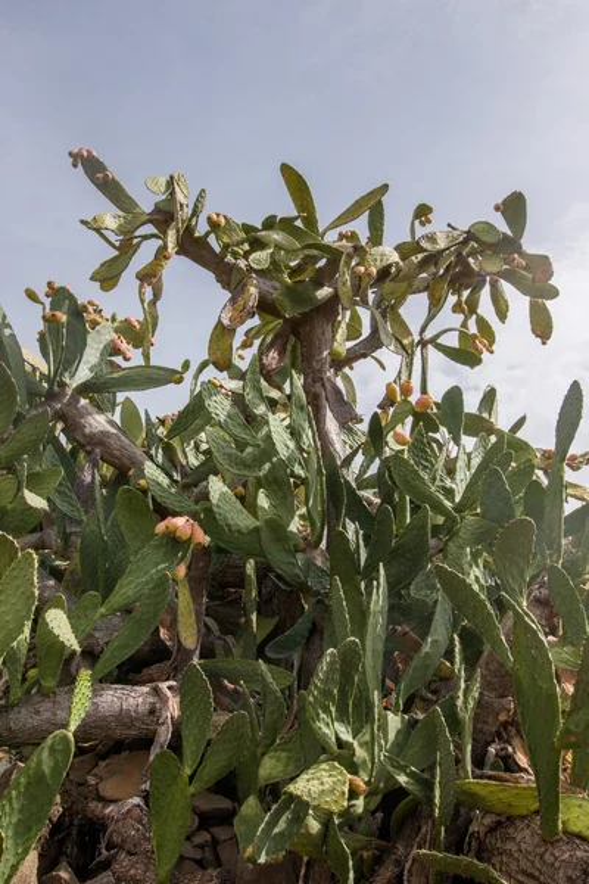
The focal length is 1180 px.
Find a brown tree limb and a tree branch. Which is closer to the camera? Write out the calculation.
Brown tree limb: at (198, 603), depth ≈ 373.0 cm
Tree branch: at (96, 430), depth ≈ 411.1 cm
Depths: 373.0 < 411.1
Closer to the camera: brown tree limb
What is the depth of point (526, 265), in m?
4.771
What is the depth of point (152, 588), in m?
3.319
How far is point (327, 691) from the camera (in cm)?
298.4
